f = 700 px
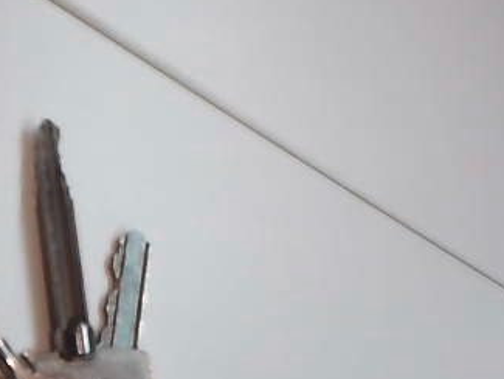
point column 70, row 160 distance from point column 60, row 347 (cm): 3.6
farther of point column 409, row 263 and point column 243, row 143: point column 409, row 263
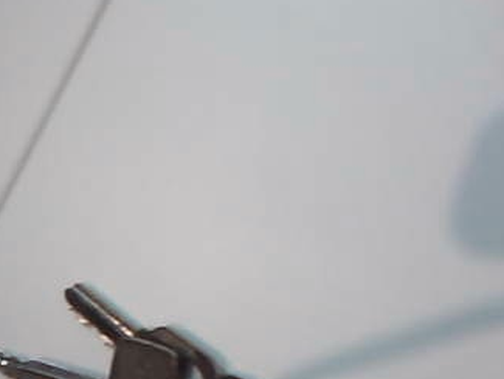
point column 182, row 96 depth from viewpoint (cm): 16.3
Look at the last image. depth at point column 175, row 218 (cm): 15.6
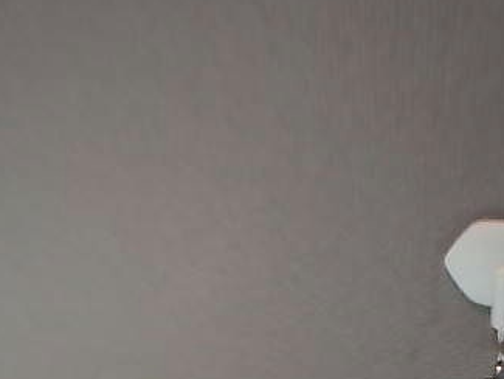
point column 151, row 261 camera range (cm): 25.9
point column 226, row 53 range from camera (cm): 20.1
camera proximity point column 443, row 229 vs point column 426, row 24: point column 426, row 24
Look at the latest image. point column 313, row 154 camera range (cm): 20.8
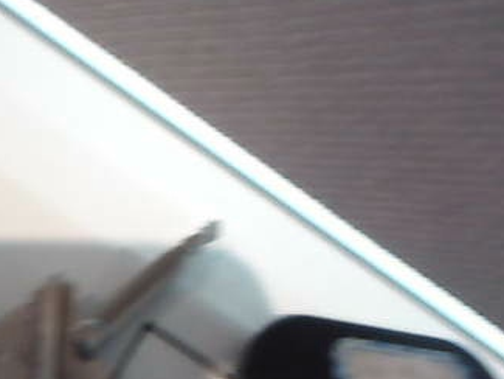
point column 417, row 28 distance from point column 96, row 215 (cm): 7.9
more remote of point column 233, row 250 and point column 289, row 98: point column 233, row 250
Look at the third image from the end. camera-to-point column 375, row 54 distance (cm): 13.8
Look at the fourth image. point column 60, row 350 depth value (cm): 13.6
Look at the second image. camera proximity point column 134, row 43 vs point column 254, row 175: point column 254, row 175
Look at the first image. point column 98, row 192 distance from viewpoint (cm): 13.6
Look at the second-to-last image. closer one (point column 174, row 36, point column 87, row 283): point column 174, row 36
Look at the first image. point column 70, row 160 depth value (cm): 13.3
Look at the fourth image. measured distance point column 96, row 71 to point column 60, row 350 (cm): 6.8
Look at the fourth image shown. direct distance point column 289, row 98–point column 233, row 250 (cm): 4.6
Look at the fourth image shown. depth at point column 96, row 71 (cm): 16.9
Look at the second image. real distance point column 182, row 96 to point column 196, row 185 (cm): 2.2
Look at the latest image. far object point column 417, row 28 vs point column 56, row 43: point column 56, row 43
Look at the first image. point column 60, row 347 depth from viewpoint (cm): 11.8
